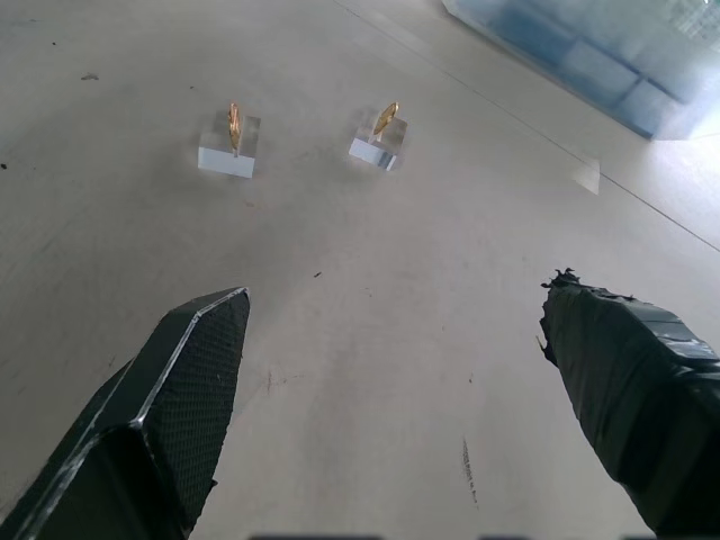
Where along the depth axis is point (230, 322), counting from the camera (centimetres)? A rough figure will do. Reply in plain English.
About 9 cm.

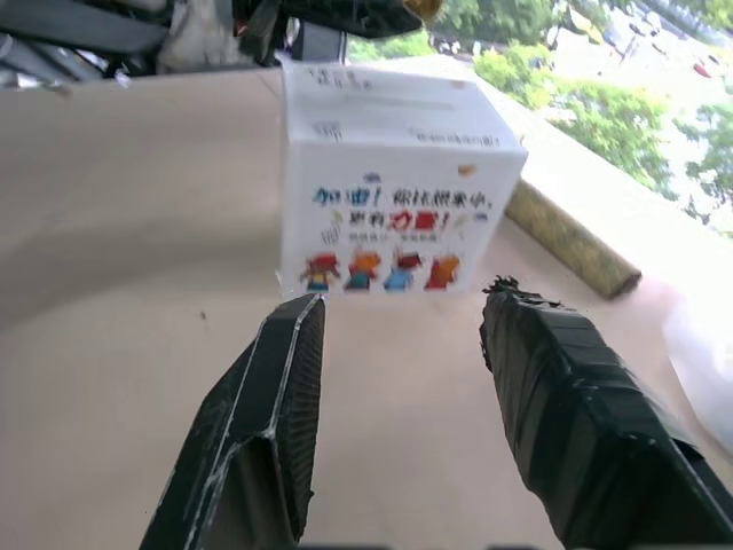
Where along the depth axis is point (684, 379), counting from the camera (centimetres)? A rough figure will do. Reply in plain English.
About 34 cm.

